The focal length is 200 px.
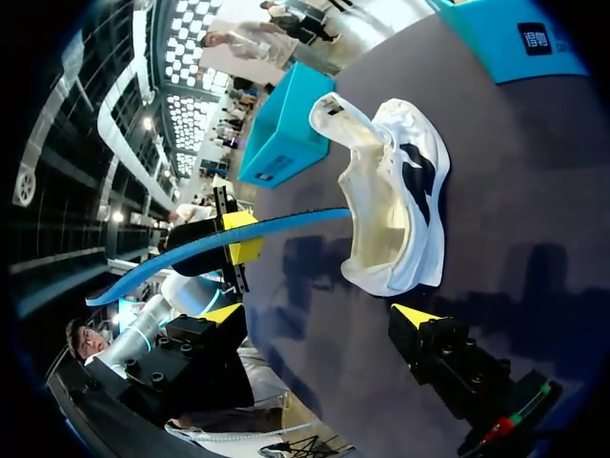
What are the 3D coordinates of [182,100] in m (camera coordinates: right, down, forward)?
(-4.705, -4.632, 4.564)

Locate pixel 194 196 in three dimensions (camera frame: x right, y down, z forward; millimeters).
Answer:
(-4361, -1359, 6030)

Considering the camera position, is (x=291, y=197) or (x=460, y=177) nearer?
(x=460, y=177)

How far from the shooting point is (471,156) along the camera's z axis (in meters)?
0.190

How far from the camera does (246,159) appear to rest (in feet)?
2.309

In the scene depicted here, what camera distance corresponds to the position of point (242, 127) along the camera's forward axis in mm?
5883

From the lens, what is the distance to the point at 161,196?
557.4cm

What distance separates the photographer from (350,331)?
1.055 ft

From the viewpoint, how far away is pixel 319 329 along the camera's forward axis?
1.279 feet

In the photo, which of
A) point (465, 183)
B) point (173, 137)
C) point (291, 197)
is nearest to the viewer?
point (465, 183)

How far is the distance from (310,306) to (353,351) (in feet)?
0.510

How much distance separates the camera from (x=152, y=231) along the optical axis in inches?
214.10

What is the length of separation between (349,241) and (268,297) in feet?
1.326

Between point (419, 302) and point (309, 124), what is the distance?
444 mm

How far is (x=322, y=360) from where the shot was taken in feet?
1.191

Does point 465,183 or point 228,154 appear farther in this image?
point 228,154

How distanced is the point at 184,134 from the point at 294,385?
8.016m

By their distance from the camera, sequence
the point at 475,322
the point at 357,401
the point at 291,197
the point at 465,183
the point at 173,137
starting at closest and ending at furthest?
the point at 475,322 → the point at 465,183 → the point at 357,401 → the point at 291,197 → the point at 173,137

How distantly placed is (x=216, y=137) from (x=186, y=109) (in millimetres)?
1729

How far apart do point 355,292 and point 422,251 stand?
16.8 centimetres

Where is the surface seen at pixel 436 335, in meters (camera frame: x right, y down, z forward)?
(0.048, 0.041, 0.064)

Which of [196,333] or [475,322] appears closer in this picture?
[196,333]

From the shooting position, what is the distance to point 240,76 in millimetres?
4407
